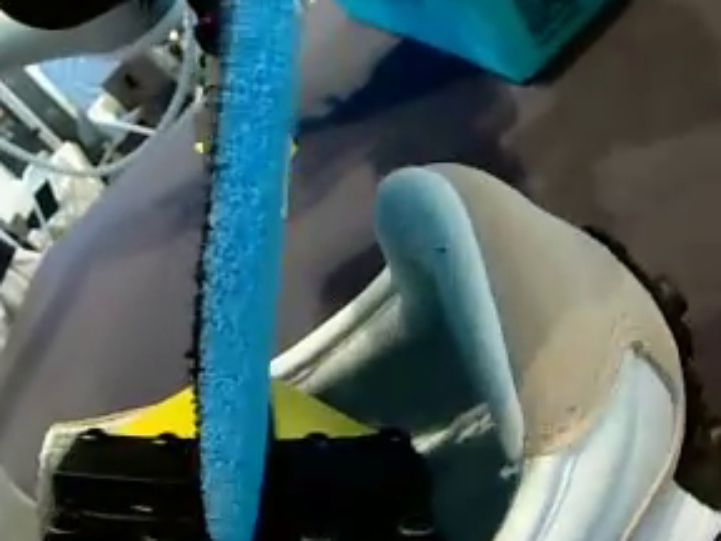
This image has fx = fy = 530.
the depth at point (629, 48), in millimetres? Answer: 241 millimeters.
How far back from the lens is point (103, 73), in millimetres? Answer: 2602 millimeters.
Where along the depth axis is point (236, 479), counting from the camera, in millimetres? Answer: 71 millimeters.
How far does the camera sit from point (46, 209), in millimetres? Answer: 3068 millimeters.
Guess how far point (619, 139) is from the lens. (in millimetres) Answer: 216 millimeters.
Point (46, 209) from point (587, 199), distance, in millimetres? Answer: 3615 millimeters.
